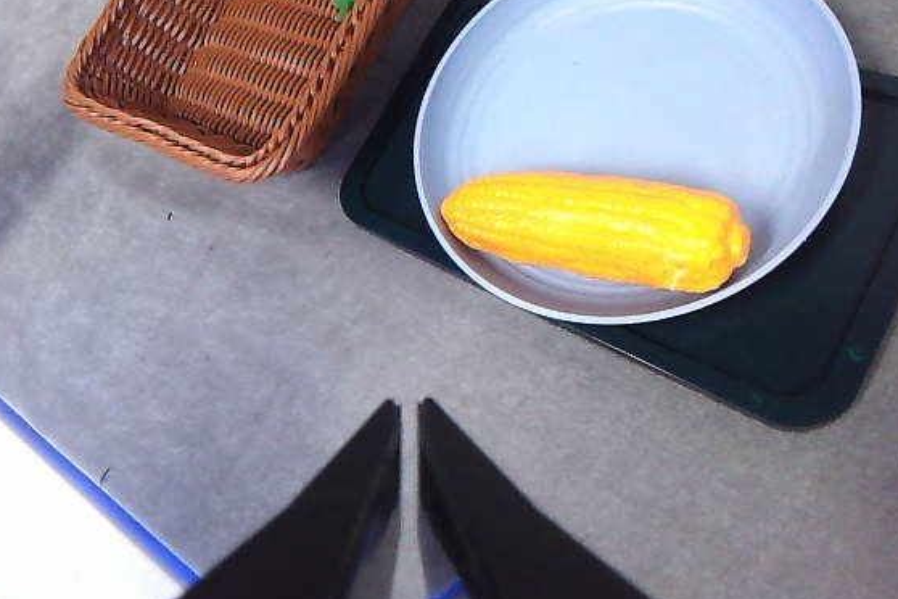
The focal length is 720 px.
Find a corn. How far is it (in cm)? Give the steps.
Position in the image: (593, 229)
Endpoints: (443, 201), (748, 249)
Span in pixels = sqrt((748 - 443)^2 + (249 - 201)^2) = 309 px
True span ≈ 13.4 cm
Depth = focal length * true span / span in pixels = 720 * 13.4 / 309 = 31.2 cm
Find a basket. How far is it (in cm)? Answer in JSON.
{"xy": [263, 57], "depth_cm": 46.2}
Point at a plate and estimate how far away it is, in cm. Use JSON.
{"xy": [649, 39], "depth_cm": 36.6}
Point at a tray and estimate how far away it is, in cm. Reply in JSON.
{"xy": [813, 363], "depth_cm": 29.0}
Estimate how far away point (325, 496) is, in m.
0.086
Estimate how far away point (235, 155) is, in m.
0.378
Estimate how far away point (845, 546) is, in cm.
27.0
